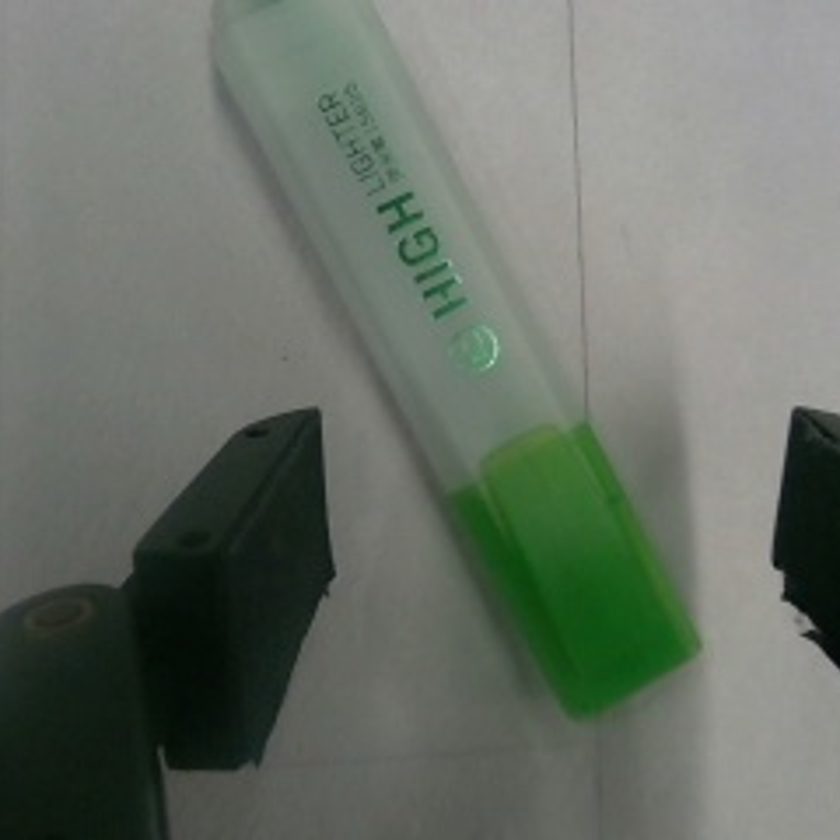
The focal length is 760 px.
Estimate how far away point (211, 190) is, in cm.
12.2
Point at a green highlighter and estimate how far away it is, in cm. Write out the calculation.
Location: (309, 61)
Endpoints: (383, 369), (514, 302)
Span in pixels = sqrt((514 - 383)^2 + (369 - 302)^2) = 147 px
Physical span: about 2.2 cm
Distance = focal length * physical span / span in pixels = 760 * 2.2 / 147 = 11.4 cm
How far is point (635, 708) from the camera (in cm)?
12.7
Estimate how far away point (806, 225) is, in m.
0.135
